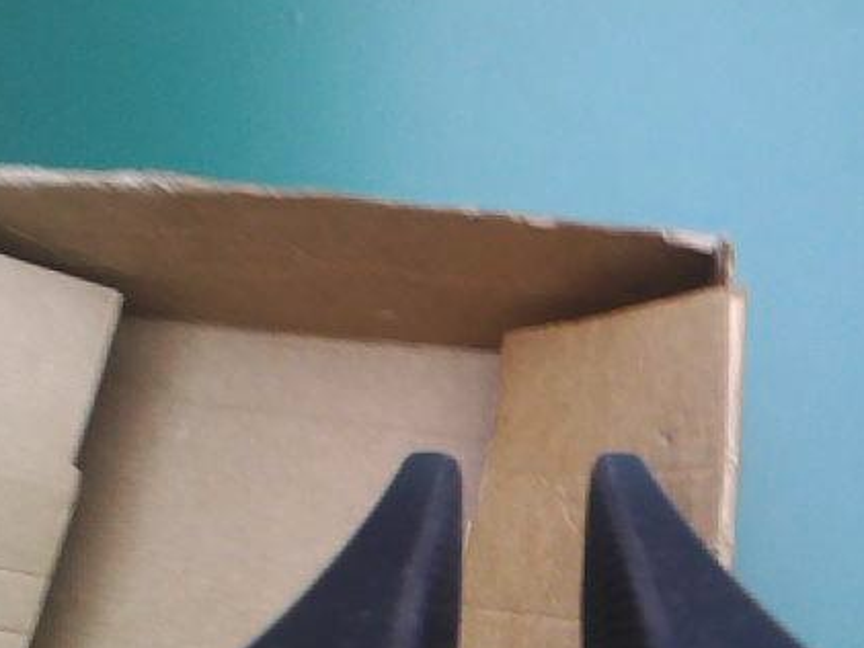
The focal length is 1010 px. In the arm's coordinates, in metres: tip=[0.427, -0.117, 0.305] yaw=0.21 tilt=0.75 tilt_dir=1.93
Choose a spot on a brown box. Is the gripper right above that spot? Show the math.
Brown box: at (310, 339)
Spot straight below the gripper: (603, 613)
Gap right in the image ≈ -0.111 m
Gap up in the image ≈ 0.098 m
Image right, in the arm's axes = (cos(yaw), sin(yaw)) = (cos(0.21), sin(0.21)) = (0.978, 0.208)
Image up, in the arm's axes = (-sin(yaw), cos(yaw)) = (-0.208, 0.978)
Move = gap right * image right + gap up * image up = -0.111 * (0.978, 0.208) + 0.098 * (-0.208, 0.978) = (-0.129, 0.073) m
New position = tip + move = (0.427, -0.117) + (-0.129, 0.073) = (0.298, -0.044) m
Length of the move = sqrt((-0.129)^2 + 0.073^2) = 0.148 m
Lined up (within 0.02 m)? 0.148 >= 0.02, so no
